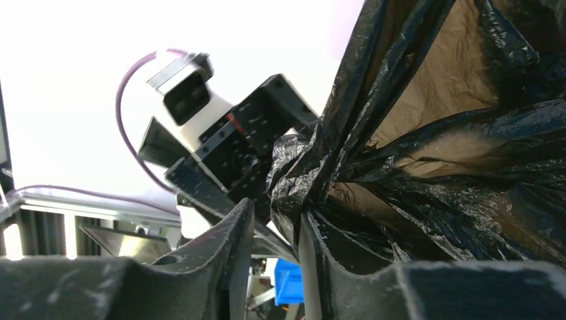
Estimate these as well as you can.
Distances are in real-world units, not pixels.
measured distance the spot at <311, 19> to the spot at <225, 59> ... 22.7 cm
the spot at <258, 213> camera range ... 26.6 cm
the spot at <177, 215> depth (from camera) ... 85.8 cm
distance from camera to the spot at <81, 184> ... 80.2 cm
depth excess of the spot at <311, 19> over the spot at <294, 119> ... 42.3 cm
